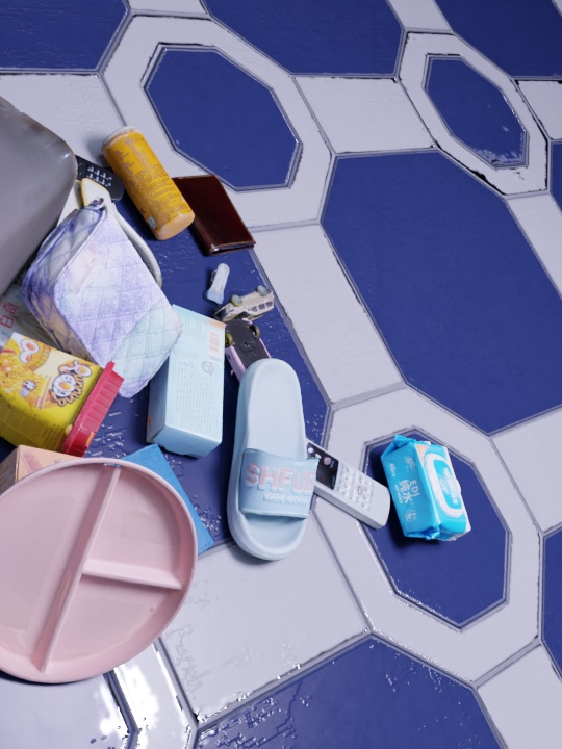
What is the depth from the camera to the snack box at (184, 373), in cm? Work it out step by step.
Edge pixels: (188, 309), (182, 455)
True size across the view ≈ 17.3 cm
Size in the image = √((188 - 182)² + (455 - 309)²) = 146 px
Focal length ≈ 950 px
Distance = focal length · true size / size in the image = 950 · 17.3 / 146 = 112.6 cm
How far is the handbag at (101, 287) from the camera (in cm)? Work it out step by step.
Edge pixels: (52, 230), (150, 380)
True size across the view ≈ 19.4 cm
Size in the image = √((150 - 52)² + (380 - 230)²) = 179 px
Distance = focal length · true size / size in the image = 950 · 19.4 / 179 = 103.0 cm
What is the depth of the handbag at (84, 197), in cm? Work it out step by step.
Edge pixels: (58, 218), (162, 282)
True size across the view ≈ 14.6 cm
Size in the image = √((162 - 58)² + (282 - 218)²) = 122 px
Distance = focal length · true size / size in the image = 950 · 14.6 / 122 = 113.7 cm
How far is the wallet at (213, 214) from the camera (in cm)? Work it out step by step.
Edge pixels: (190, 176), (231, 250)
True size across the view ≈ 11.7 cm
Size in the image = √((231 - 190)² + (250 - 176)²) = 85 px
Distance = focal length · true size / size in the image = 950 · 11.7 / 85 = 130.8 cm
